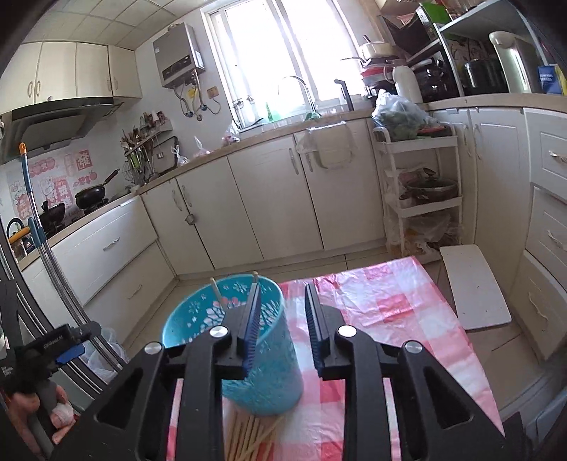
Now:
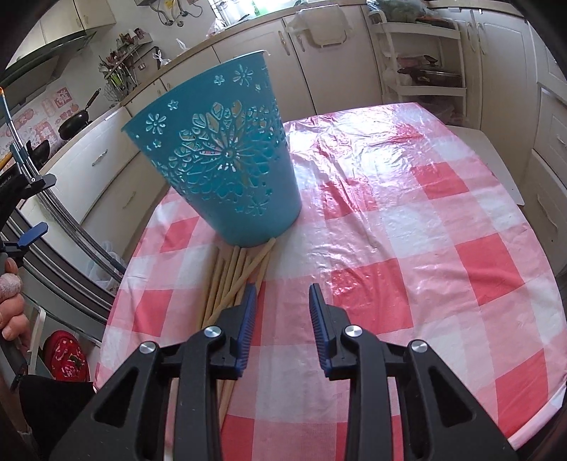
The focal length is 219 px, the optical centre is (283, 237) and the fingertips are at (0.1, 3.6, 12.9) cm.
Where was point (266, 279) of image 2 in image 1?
[274, 442]
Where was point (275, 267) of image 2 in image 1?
[281, 436]
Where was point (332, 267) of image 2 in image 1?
[322, 439]
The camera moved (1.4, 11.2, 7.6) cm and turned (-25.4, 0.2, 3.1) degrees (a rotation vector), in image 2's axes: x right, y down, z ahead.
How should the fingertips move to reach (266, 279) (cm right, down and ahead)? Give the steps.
In image 1: (274, 442)
Lens distortion: too large to triangulate
Estimated depth ≈ 18.5 cm
Right of the camera = (x - centre x) * depth / focal length = (266 - 283) * 18.5 / 219 = -1.4 cm
Down from the camera = (y - centre y) * depth / focal length = (279 - 237) * 18.5 / 219 = 3.5 cm
Offset = (right, down, depth) - fingertips = (-1.4, 3.5, 18.5) - (0.1, 3.6, 12.9) = (-1.5, -0.1, 5.6) cm
Between the fingers? no
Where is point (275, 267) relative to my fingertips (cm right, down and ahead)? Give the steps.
In image 1: (281, 436)
Lens distortion: too large to triangulate
Estimated depth ≈ 19.0 cm
Right of the camera = (x - centre x) * depth / focal length = (275 - 283) * 19.0 / 219 = -0.7 cm
Down from the camera = (y - centre y) * depth / focal length = (267 - 237) * 19.0 / 219 = 2.6 cm
Offset = (right, down, depth) - fingertips = (-0.7, 2.6, 19.0) - (0.1, 3.6, 12.9) = (-0.8, -1.0, 6.1) cm
Between the fingers? no
